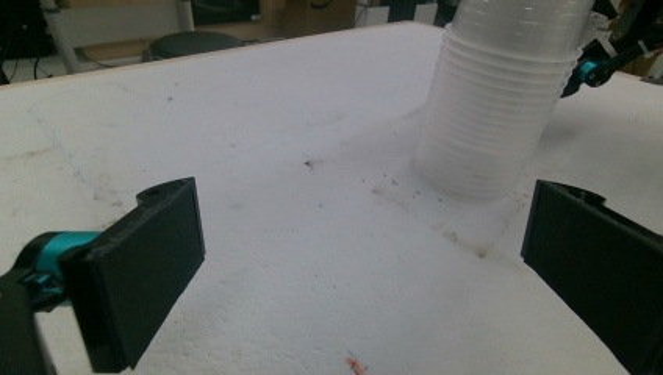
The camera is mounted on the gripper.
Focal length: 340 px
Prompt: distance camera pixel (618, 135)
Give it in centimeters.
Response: around 32.2 cm

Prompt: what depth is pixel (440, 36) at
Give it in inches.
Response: around 23.5 in

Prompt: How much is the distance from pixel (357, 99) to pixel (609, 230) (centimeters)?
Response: around 27.9 cm

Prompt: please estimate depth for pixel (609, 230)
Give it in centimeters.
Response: around 7.2 cm

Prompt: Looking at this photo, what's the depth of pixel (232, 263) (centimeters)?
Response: around 15.9 cm

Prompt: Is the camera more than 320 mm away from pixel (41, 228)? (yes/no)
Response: no

